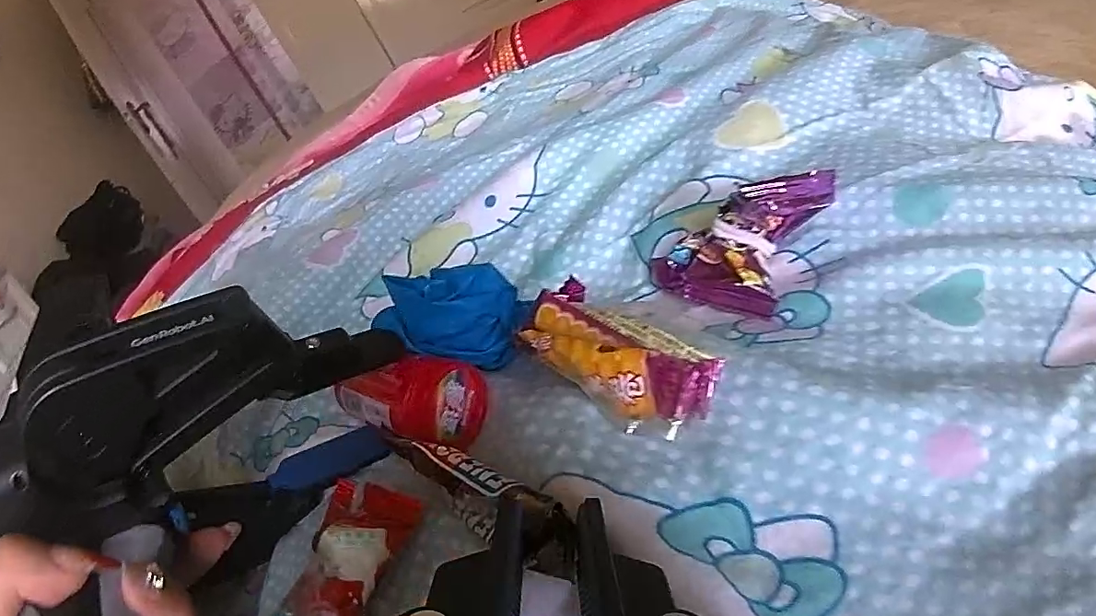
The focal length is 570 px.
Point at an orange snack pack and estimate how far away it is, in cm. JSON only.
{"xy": [613, 362], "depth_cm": 15.4}
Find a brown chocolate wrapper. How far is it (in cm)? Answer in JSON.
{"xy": [480, 477], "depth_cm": 14.8}
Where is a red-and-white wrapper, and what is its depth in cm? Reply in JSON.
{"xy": [346, 564], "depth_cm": 15.5}
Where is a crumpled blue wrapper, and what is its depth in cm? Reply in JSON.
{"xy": [457, 311], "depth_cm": 19.1}
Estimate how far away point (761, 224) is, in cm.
19.4
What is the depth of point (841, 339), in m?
0.164
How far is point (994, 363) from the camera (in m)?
0.128
